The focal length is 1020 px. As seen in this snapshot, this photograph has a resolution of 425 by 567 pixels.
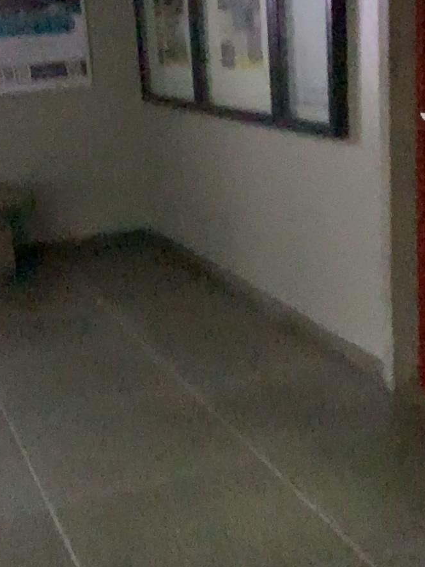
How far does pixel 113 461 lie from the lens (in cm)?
332

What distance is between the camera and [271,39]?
421 centimetres

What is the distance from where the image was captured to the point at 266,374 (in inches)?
158

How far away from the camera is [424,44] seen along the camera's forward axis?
3.29m

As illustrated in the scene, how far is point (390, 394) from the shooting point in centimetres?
371

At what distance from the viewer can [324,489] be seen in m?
3.03

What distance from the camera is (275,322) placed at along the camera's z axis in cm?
463

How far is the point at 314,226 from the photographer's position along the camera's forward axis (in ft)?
13.7

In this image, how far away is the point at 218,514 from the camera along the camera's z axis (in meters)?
2.92
